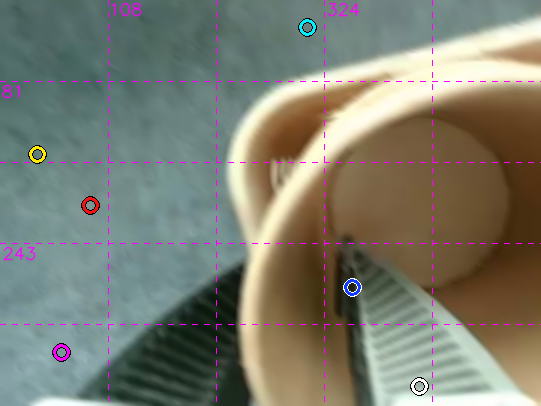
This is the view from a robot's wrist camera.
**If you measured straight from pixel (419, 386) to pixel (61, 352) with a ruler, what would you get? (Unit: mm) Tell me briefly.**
Just about 224 millimetres.

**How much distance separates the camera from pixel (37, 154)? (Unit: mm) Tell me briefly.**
254 millimetres, roughly.

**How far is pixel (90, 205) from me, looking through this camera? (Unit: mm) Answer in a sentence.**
Its depth is about 253 millimetres.

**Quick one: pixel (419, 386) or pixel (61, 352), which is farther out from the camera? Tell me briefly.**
Farther: pixel (61, 352)

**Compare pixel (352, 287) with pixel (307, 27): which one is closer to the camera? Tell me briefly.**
Should be pixel (352, 287).

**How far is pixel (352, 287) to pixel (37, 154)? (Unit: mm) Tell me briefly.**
About 196 millimetres.

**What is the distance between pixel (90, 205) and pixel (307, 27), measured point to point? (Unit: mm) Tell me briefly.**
~134 millimetres

